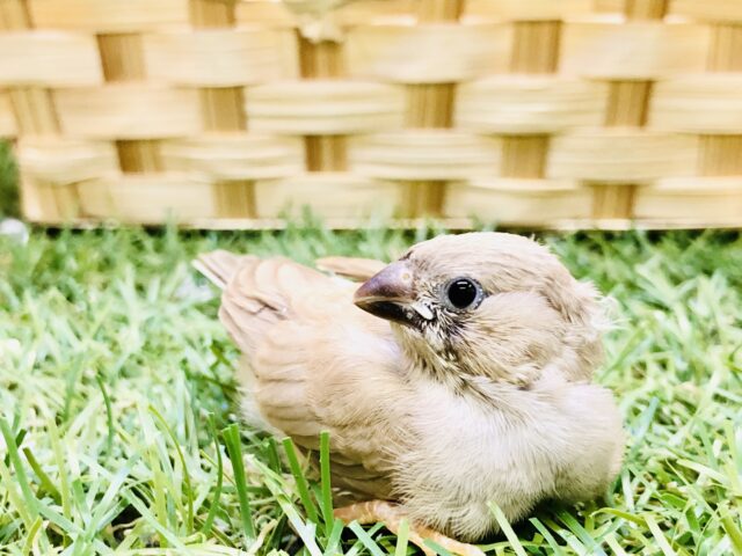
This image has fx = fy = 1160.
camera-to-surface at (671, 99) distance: 6.6 in.
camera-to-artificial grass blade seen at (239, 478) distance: 4.7 in.
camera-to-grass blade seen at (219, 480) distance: 4.8 in.
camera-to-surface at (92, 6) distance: 6.4 in.
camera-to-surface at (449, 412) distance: 4.7 in.
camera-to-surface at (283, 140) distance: 6.8 in.
